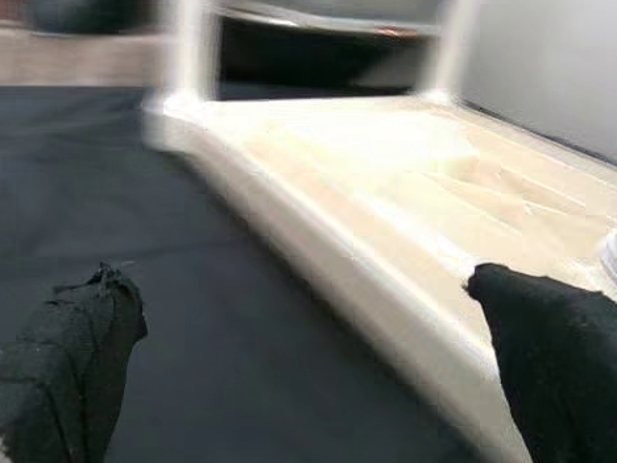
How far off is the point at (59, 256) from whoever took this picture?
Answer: ~30.5 cm
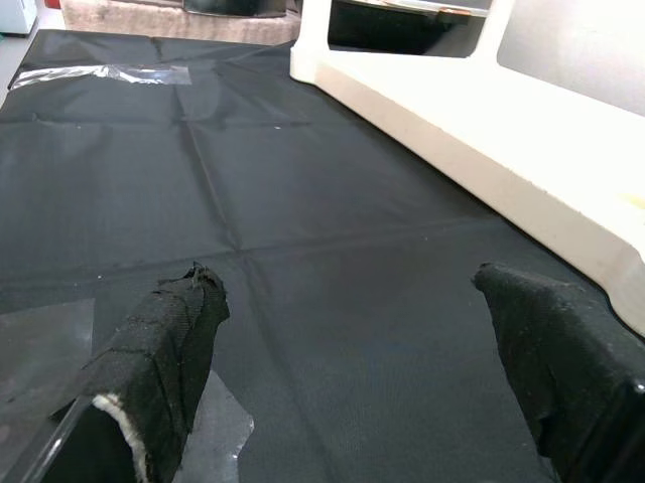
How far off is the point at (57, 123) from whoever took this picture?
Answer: ~32.1 cm
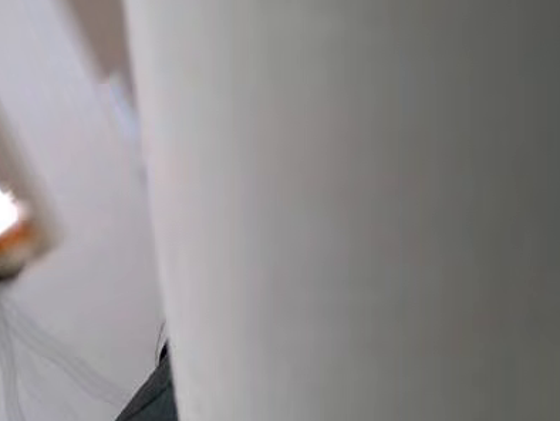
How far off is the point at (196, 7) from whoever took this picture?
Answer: ~4.3 cm
